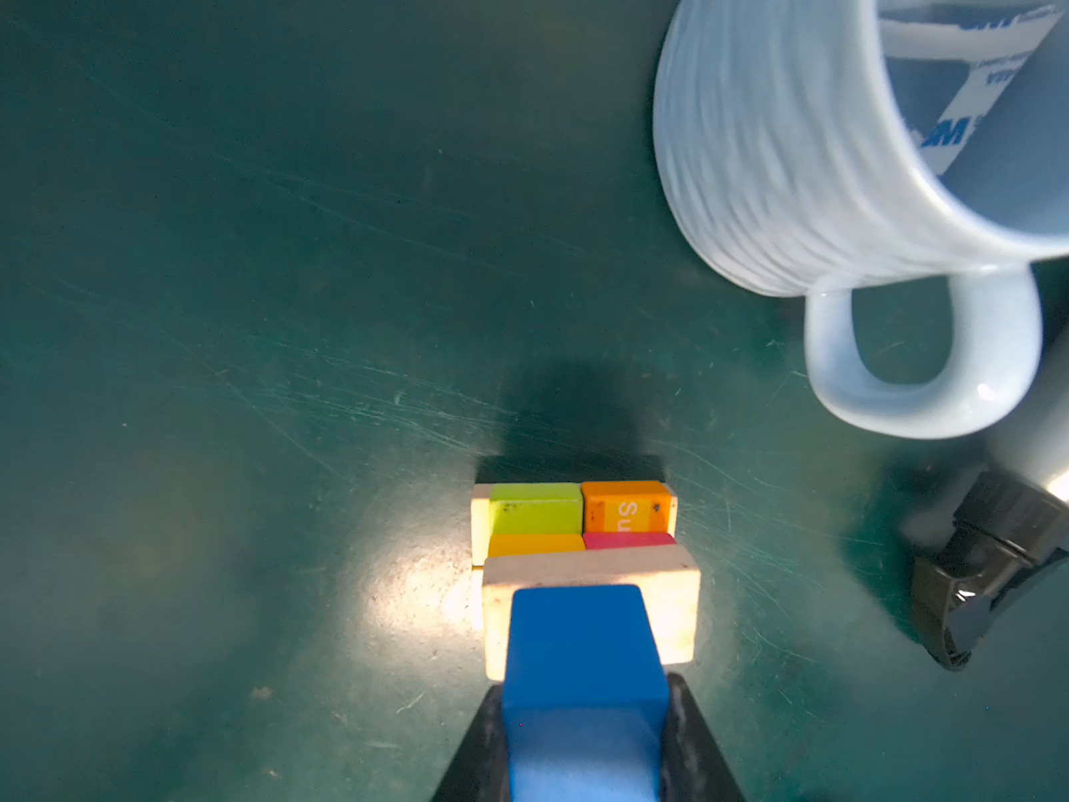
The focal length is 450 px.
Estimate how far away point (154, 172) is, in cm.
13.0
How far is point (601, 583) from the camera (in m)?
0.121
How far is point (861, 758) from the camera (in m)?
0.237
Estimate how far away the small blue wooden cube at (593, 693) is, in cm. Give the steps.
Real size ≈ 3.0 cm
Edges: (503, 693), (669, 693)
Apparent size = 669 − 503 = 166 px
Depth = focal length × real size ÷ apparent size = 450 × 3.0 ÷ 166 = 8.1 cm
